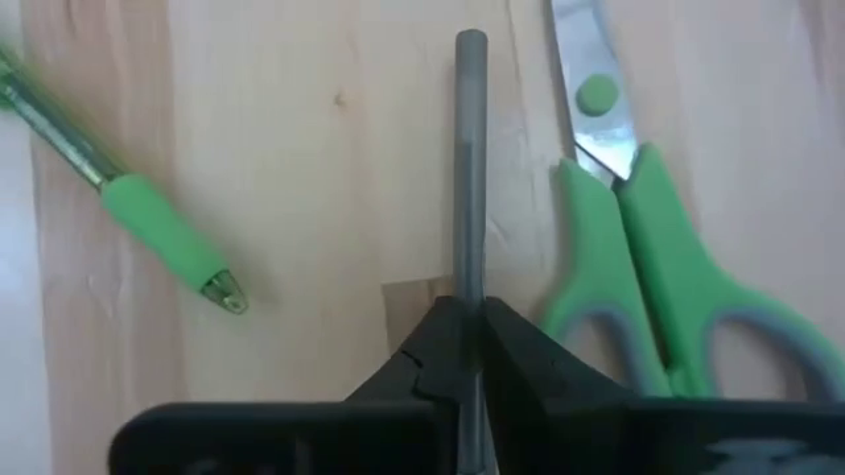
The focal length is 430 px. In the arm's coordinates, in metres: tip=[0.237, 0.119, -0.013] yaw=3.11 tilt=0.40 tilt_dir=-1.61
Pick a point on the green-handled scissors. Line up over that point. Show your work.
Green-handled scissors: pixel (648, 251)
Going straight down, the gripper lands at: (464, 311)
Gap right in the image ≈ 0.048 m
Gap up in the image ≈ 0.017 m
Image right, in the arm's axes = (cos(yaw), sin(yaw)) = (cos(3.11), sin(3.11)) = (-1.000, 0.032)
Image up, in the arm's axes = (-sin(yaw), cos(yaw)) = (-0.032, -1.000)
Move = gap right × image right + gap up × image up = 0.048 × (-1.000, 0.032) + 0.017 × (-0.032, -1.000) = (-0.049, -0.015) m
Target = tip + move = (0.237, 0.119) + (-0.049, -0.015) = (0.188, 0.104) m
Length of the move = √((-0.049)² + (-0.015)²) = 0.051 m
Already lined up (within 0.02 m)? 0.051 ≥ 0.02, so no
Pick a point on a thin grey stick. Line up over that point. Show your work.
Thin grey stick: pixel (470, 172)
Going straight down, the gripper lands at: (464, 311)
Gap right in the image ≈ 0.002 m
Gap up in the image ≈ 0.037 m
Image right, in the arm's axes = (cos(yaw), sin(yaw)) = (cos(3.11), sin(3.11)) = (-1.000, 0.032)
Image up, in the arm's axes = (-sin(yaw), cos(yaw)) = (-0.032, -1.000)
Move = gap right × image right + gap up × image up = 0.002 × (-1.000, 0.032) + 0.037 × (-0.032, -1.000) = (-0.003, -0.037) m
Target = tip + move = (0.237, 0.119) + (-0.003, -0.037) = (0.234, 0.082) m
Length of the move = √((-0.003)² + (-0.037)²) = 0.037 m
Already lined up (within 0.02 m)? 0.037 ≥ 0.02, so no
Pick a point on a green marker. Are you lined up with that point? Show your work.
Green marker: pixel (139, 217)
Going straight down, the gripper lands at: (464, 311)
Gap right in the image ≈ -0.084 m
Gap up in the image ≈ 0.024 m
Image right, in the arm's axes = (cos(yaw), sin(yaw)) = (cos(3.11), sin(3.11)) = (-1.000, 0.032)
Image up, in the arm's axes = (-sin(yaw), cos(yaw)) = (-0.032, -1.000)
Move = gap right × image right + gap up × image up = -0.084 × (-1.000, 0.032) + 0.024 × (-0.032, -1.000) = (0.083, -0.027) m
Target = tip + move = (0.237, 0.119) + (0.083, -0.027) = (0.320, 0.092) m
Length of the move = √(0.083² + (-0.027)²) = 0.087 m
Lined up (within 0.02 m)? 0.087 ≥ 0.02, so no
